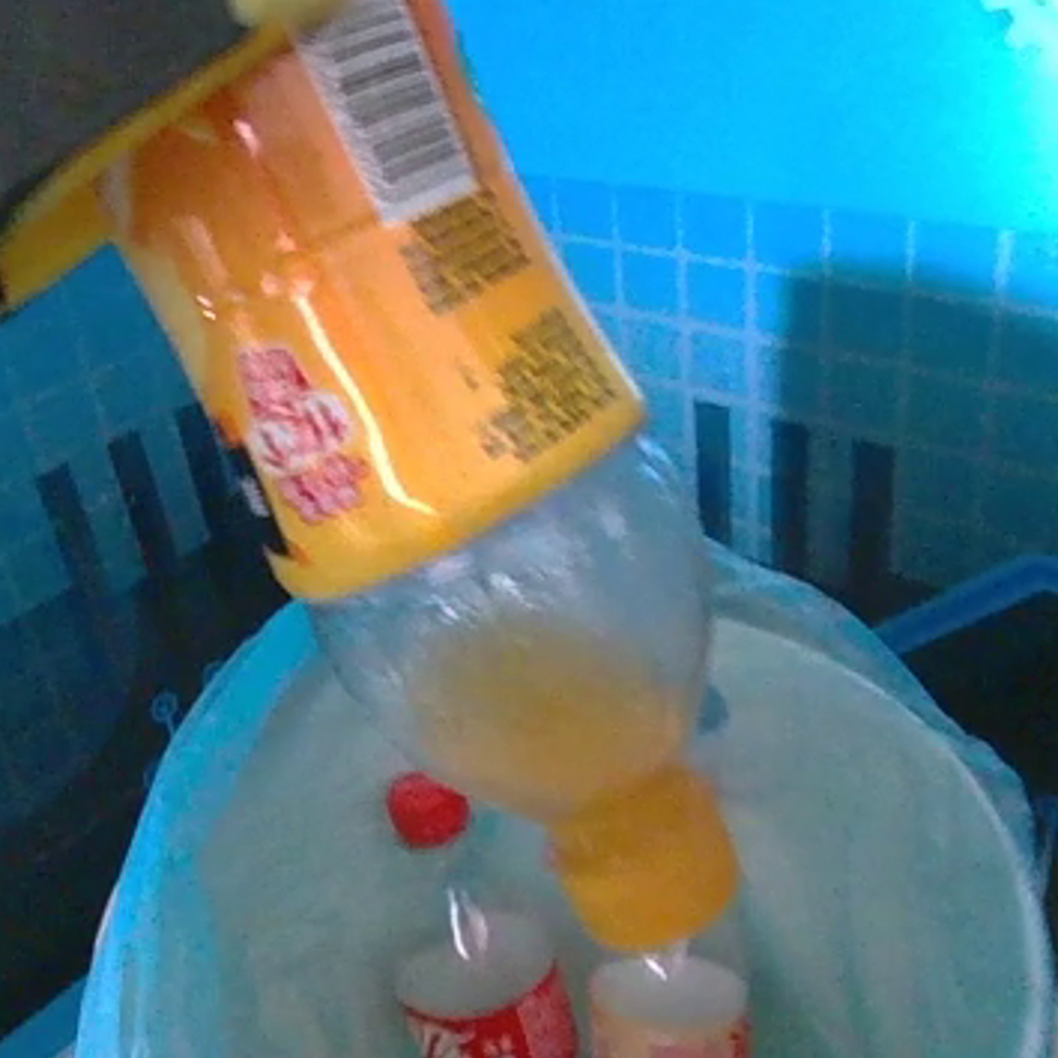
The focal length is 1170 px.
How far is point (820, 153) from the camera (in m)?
0.487
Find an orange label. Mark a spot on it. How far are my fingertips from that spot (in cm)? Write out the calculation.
Where the fingertips would meet: at (500, 906), depth: about 9.3 cm
Orange label: at (342, 258), depth: about 16.4 cm
Ahead = object depth - fingertip depth = 16.4 - 9.3 = 7.1 cm
Right of the fingertips: about -2.1 cm
Down from the fingertips: about -6.5 cm
Total distance = sqrt(ahead^2 + right^2 + down^2) = sqrt(7.1^2 + (-2.1)^2 + (-6.5)^2) = 9.9 cm
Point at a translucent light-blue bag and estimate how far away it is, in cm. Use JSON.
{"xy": [183, 1014], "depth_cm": 29.7}
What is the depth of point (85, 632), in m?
0.641
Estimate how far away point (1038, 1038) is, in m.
0.274
